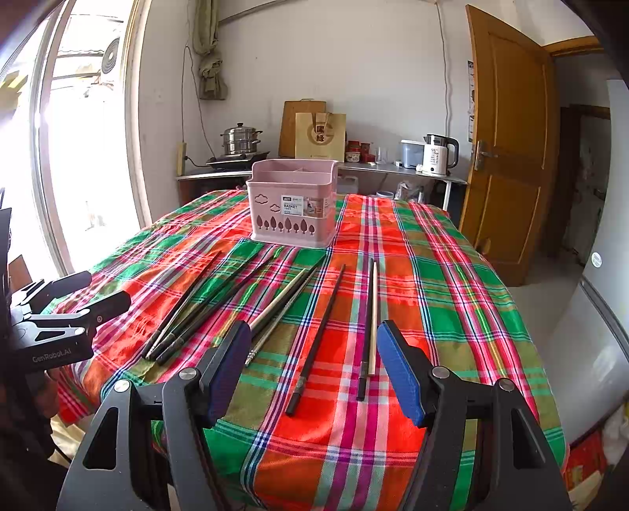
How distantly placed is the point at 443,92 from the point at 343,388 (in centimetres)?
191.8

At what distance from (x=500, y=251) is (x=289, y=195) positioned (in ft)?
5.374

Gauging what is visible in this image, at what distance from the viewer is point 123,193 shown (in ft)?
3.837

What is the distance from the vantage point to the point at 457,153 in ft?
3.449

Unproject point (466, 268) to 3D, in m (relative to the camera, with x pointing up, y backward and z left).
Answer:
(-0.008, -0.340, -0.251)

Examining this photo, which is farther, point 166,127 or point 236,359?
point 166,127

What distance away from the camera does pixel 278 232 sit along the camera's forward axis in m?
0.420

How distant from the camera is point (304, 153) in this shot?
55.56 inches

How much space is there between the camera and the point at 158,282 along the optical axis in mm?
311

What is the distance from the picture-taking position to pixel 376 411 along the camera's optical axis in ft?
0.531

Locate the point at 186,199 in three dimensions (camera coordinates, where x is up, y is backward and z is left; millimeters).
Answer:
(465, -1542, 914)

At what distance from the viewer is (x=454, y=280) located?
0.318 meters

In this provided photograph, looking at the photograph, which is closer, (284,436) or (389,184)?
(284,436)

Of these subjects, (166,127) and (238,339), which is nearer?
(238,339)

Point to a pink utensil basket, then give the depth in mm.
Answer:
[294,208], 388 mm

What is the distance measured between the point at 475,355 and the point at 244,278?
0.308 meters

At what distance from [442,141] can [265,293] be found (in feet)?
4.231

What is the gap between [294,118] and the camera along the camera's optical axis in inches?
59.46
